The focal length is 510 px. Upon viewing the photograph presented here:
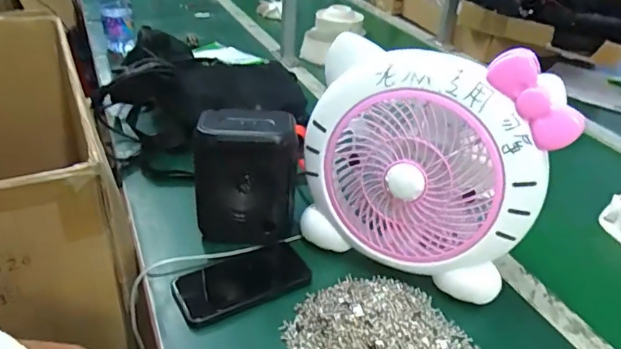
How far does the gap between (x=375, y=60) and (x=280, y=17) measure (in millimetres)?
832

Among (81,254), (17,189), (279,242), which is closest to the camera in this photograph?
(17,189)

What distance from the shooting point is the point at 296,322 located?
522mm

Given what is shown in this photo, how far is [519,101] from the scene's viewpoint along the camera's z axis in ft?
1.57

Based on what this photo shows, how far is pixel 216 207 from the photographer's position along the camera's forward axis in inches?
23.27

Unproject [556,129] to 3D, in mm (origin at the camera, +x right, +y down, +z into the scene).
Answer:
(229, -42, 480)

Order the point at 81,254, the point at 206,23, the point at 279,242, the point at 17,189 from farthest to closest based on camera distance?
the point at 206,23 > the point at 279,242 > the point at 81,254 > the point at 17,189

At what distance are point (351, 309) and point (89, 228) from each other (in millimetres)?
277

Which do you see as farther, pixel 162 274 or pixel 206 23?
pixel 206 23

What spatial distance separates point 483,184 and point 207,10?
96.2 centimetres

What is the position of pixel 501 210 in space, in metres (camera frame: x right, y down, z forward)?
(0.188, 0.036, 0.507)

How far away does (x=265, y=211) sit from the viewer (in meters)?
0.60

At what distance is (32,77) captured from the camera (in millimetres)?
807

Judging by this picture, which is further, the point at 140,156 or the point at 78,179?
the point at 140,156

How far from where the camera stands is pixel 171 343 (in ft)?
1.62

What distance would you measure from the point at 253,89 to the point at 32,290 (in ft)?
1.35

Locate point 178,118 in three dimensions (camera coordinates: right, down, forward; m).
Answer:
(-0.200, -0.084, 0.771)

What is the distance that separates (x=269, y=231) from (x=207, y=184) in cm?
9.6

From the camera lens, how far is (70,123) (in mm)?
868

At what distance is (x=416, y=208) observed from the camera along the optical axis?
53.1 centimetres

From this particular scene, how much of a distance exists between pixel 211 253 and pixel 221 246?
0.62 inches

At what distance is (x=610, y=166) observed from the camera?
2.959 ft

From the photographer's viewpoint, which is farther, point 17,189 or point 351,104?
point 351,104
